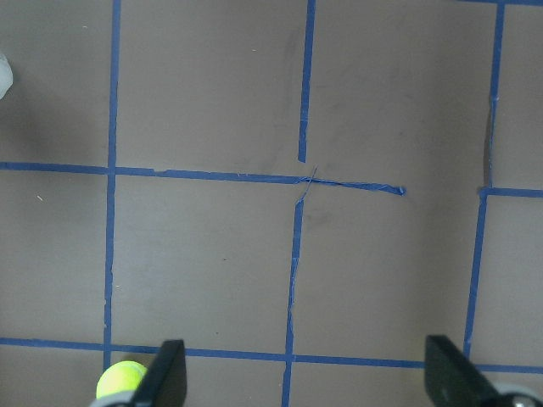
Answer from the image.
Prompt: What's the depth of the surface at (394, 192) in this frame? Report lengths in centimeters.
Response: 50.6

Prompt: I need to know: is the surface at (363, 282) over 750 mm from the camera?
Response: nope

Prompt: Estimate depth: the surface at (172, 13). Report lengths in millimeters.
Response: 489

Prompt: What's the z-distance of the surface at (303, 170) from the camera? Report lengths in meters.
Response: 0.504

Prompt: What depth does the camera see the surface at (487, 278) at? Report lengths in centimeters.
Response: 51.4

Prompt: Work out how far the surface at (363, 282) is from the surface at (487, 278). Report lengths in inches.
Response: 6.4

